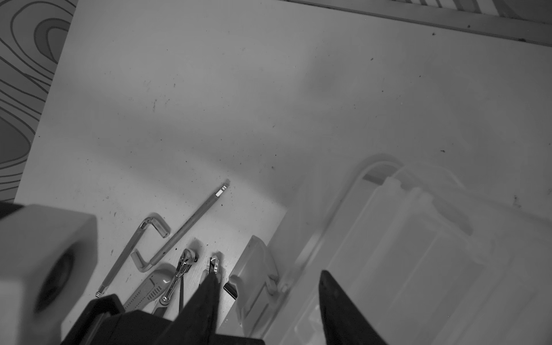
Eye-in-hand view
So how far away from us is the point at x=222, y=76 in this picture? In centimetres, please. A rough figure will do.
31 cm
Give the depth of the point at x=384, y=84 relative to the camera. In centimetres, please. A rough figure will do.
24 cm
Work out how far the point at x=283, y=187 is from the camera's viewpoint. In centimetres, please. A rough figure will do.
27 cm
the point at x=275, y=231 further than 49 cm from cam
no
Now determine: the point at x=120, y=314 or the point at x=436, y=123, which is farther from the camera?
the point at x=436, y=123
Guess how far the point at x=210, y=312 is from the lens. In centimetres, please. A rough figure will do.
8 cm
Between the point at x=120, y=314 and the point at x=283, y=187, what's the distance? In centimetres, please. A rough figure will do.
20 cm
